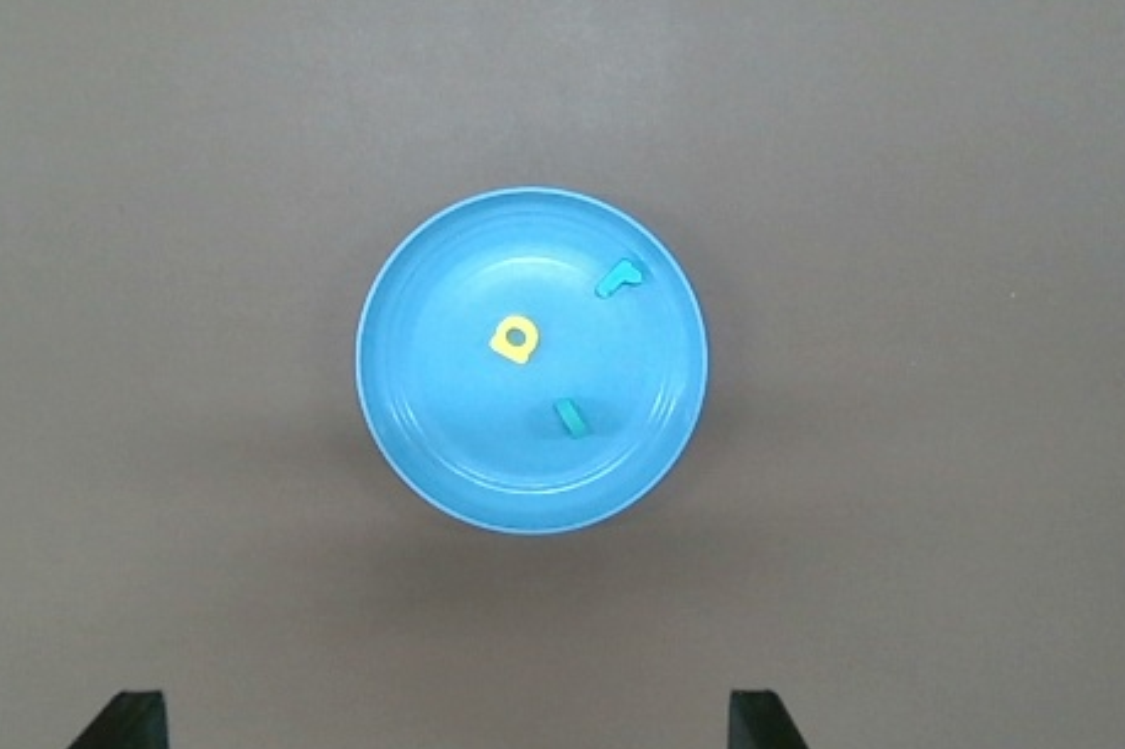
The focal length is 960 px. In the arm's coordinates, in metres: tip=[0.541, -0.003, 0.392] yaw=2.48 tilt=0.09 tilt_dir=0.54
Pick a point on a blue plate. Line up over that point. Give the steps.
Blue plate: at (534, 330)
Spot straight below the gripper: (516, 341)
Error right in the image ≈ 0.011 m
Error up in the image ≈ 0.006 m
Image right, in the arm's axes = (cos(yaw), sin(yaw)) = (cos(2.48), sin(2.48)) = (-0.789, 0.614)
Image up, in the arm's axes = (-sin(yaw), cos(yaw)) = (-0.614, -0.789)
Move = error right × image right + error up × image up = 0.011 × (-0.789, 0.614) + 0.006 × (-0.614, -0.789) = (-0.012, 0.002) m
New position = tip + move = (0.541, -0.003) + (-0.012, 0.002) = (0.529, -0.001) m
Distance to move = √((-0.012)² + 0.002²) = 0.012 m
Lined up before the move (within 0.02 m)? 0.012 < 0.02, so yes
